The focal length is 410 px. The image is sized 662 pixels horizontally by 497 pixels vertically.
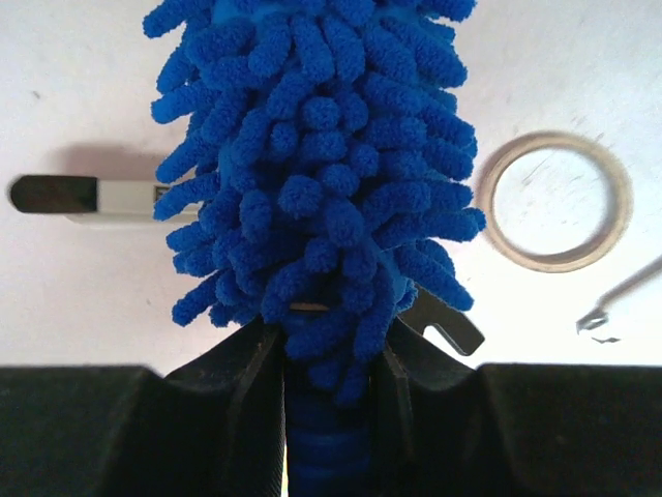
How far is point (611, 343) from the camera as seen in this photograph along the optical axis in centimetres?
26.9

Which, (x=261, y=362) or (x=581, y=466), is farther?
(x=261, y=362)

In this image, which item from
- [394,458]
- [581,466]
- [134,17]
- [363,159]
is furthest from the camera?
[134,17]

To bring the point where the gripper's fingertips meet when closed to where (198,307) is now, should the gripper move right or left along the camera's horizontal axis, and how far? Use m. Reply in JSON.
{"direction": "left", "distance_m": 0.038}

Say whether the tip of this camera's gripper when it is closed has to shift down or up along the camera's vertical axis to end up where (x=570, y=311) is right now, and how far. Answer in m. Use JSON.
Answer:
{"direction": "down", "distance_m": 0.025}

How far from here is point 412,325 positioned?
11.01 inches

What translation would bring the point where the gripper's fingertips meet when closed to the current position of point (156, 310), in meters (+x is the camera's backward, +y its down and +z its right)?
(-0.176, 0.032, -0.139)

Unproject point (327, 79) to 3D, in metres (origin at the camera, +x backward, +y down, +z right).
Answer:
(-0.095, -0.040, -0.001)

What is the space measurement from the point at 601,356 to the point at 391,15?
0.273 meters

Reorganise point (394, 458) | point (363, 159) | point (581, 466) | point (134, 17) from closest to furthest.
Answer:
1. point (581, 466)
2. point (394, 458)
3. point (363, 159)
4. point (134, 17)

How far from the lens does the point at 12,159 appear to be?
0.347m

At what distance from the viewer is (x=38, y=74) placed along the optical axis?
34.3 cm

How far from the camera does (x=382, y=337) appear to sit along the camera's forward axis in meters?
0.096

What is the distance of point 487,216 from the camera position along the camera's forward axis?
276 millimetres

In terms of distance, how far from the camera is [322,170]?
9.7 centimetres

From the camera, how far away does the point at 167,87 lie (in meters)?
0.113

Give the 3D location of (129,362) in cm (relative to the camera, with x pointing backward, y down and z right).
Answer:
(-33.0, 9.4, -16.5)

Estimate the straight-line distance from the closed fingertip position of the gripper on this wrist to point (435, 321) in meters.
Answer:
0.155

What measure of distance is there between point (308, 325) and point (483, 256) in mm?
212

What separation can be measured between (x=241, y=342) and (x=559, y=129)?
273 millimetres

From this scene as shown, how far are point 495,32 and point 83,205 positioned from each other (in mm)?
310

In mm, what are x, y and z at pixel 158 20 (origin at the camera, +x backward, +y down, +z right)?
(-108, -61, -46)

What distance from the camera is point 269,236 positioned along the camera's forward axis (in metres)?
0.102

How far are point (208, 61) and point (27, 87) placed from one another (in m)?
0.347

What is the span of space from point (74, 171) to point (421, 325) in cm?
30.6

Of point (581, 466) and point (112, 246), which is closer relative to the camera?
point (581, 466)
